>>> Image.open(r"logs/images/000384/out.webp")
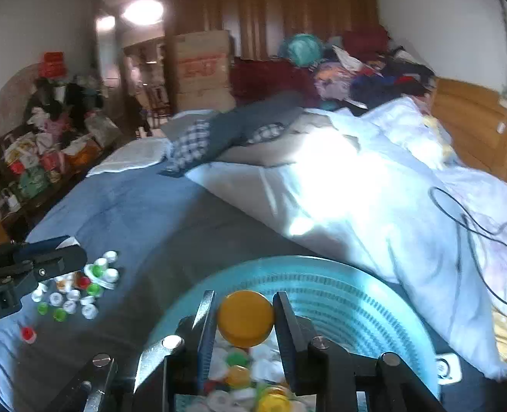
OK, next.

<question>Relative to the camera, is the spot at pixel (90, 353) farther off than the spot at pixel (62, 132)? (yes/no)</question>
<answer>No</answer>
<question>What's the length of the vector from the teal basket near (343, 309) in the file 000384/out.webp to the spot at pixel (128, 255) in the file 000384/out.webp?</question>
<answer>483 millimeters</answer>
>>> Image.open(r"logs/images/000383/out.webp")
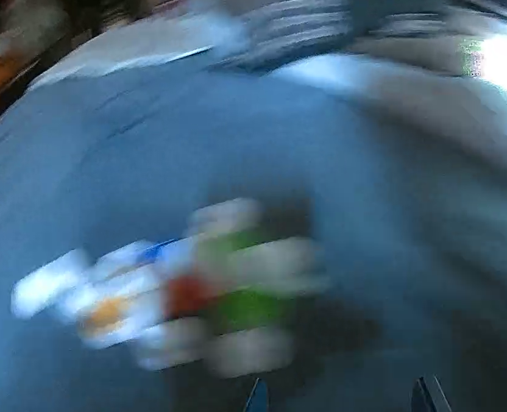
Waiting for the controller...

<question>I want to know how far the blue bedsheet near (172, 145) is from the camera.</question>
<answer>471 millimeters</answer>
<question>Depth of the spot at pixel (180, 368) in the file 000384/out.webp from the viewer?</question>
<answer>59 millimeters</answer>
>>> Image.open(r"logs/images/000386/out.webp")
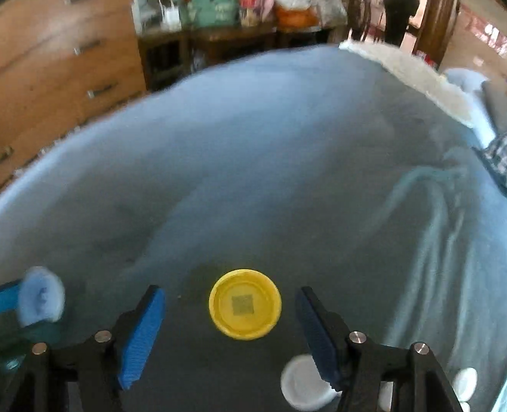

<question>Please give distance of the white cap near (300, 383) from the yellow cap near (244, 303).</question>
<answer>59 millimeters</answer>
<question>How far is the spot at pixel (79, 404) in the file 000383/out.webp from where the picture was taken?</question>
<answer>202 millimeters</answer>
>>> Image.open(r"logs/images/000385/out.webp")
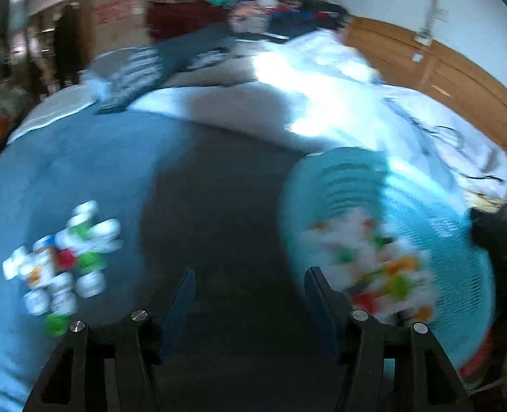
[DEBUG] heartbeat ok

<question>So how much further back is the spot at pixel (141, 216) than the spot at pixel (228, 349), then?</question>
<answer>113 millimeters</answer>
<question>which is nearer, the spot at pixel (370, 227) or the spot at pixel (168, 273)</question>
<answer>The spot at pixel (168, 273)</answer>
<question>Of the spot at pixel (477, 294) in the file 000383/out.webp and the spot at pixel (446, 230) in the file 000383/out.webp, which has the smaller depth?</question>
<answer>The spot at pixel (477, 294) in the file 000383/out.webp</answer>
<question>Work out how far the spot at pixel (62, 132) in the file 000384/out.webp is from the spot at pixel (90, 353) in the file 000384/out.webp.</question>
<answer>1836 millimeters</answer>
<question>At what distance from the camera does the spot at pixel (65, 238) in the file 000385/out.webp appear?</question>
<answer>234 millimeters</answer>
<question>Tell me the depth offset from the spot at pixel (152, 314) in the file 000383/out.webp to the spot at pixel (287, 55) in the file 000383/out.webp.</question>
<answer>429 millimeters</answer>
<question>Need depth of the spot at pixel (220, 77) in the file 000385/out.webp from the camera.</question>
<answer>645 millimeters</answer>
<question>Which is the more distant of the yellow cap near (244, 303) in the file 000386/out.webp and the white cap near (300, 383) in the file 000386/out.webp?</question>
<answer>The yellow cap</answer>
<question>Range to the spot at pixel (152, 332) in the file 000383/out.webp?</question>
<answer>242 millimeters</answer>
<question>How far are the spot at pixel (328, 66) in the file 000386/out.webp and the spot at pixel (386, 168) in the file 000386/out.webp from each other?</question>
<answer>250 millimeters</answer>
